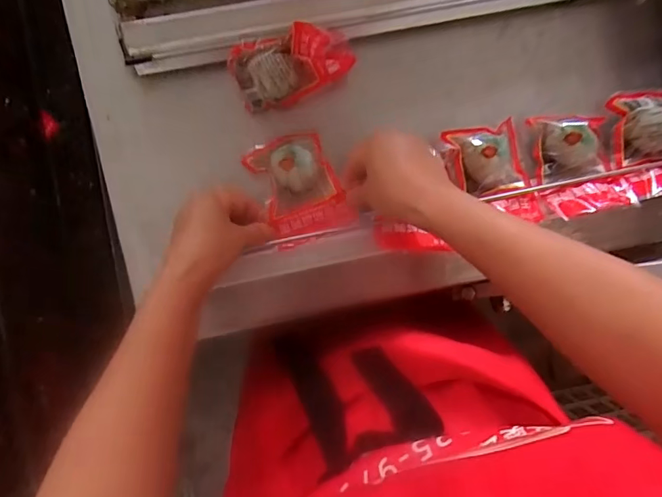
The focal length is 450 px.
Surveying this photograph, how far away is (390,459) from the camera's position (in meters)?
0.27

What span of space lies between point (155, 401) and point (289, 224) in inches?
8.30

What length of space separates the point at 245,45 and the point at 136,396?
0.33 meters

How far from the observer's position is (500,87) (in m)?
0.49

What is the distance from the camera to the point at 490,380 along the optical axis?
1.235 ft

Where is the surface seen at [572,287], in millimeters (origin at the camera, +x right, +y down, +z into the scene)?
(157, 25, 291)

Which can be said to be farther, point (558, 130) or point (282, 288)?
point (282, 288)

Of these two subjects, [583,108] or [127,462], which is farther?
[583,108]

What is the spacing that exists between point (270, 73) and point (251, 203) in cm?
12.6

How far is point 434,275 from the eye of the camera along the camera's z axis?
0.64 m

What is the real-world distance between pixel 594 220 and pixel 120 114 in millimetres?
531

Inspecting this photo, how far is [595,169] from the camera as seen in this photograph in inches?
19.45

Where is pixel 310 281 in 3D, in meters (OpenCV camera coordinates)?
(-0.029, 0.046, 0.638)

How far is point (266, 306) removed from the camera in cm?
62.4

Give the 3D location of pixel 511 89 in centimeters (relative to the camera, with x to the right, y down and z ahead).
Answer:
(20.0, -17.6, 49.5)

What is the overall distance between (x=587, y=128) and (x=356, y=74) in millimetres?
250

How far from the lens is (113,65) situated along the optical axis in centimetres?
45.7

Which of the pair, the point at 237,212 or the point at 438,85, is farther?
the point at 438,85

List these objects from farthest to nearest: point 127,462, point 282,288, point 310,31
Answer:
point 282,288 > point 310,31 > point 127,462

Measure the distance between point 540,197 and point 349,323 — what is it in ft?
0.86

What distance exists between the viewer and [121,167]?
0.47 meters

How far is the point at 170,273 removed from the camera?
34.4cm

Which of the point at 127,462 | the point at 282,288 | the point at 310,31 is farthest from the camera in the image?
the point at 282,288
